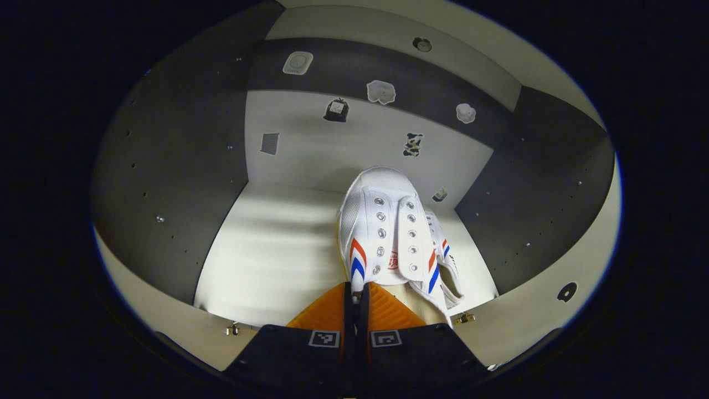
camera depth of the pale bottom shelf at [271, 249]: 22.9 centimeters
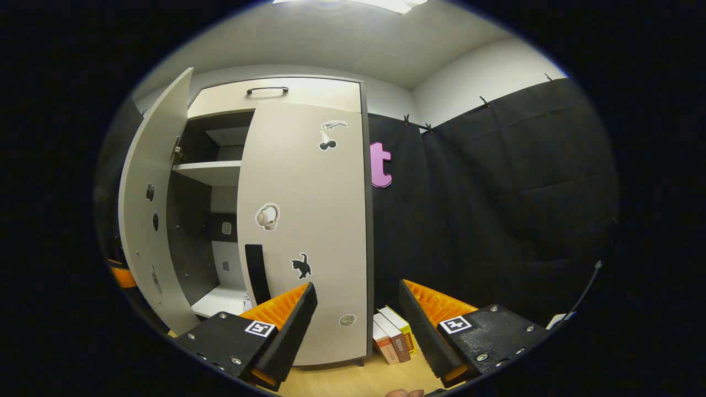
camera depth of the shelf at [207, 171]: 35.4 centimeters
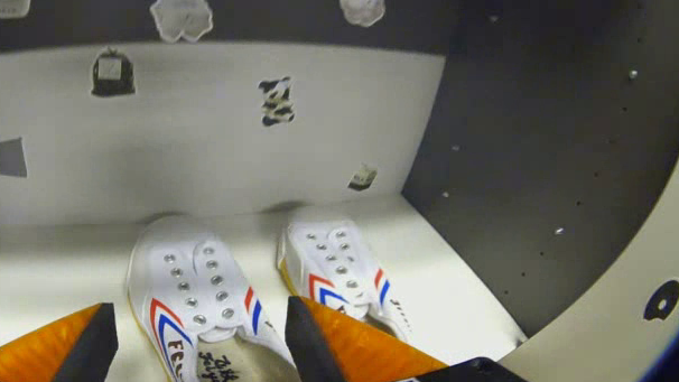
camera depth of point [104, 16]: 18.4 centimeters
